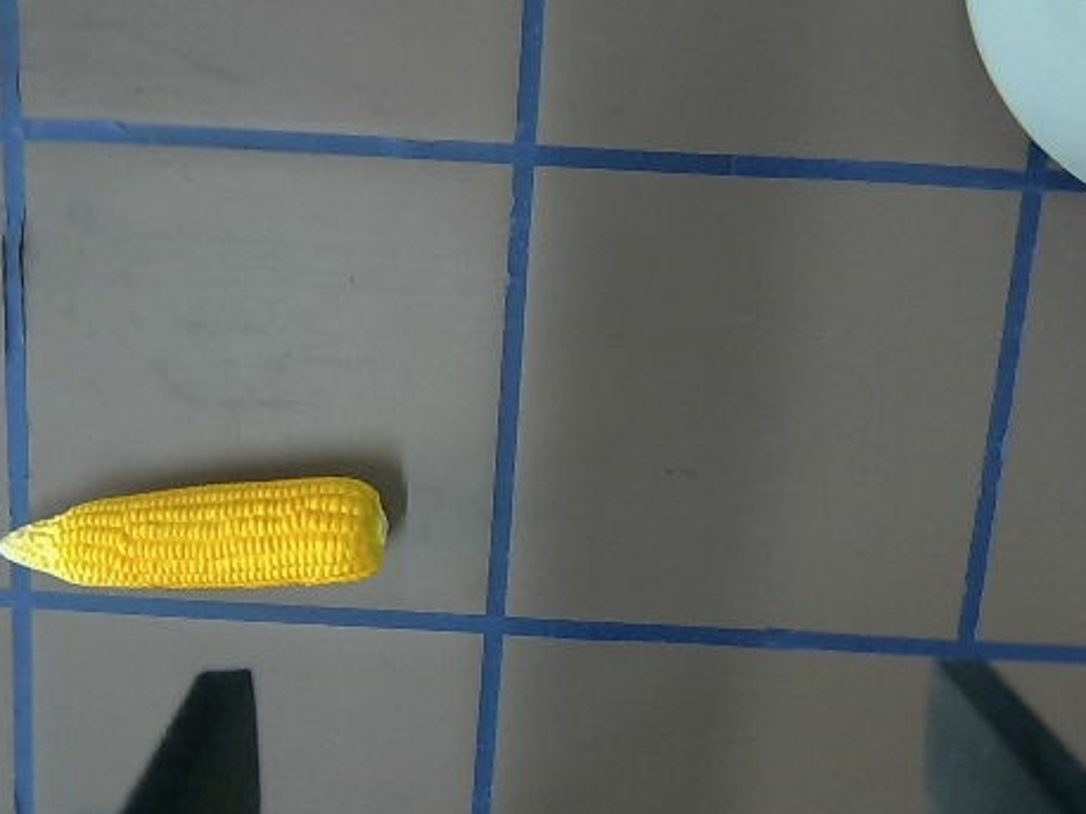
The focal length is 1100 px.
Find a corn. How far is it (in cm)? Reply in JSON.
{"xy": [309, 530], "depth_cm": 49.6}
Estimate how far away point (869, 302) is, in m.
0.523
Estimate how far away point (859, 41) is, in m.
0.501
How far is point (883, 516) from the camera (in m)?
0.542
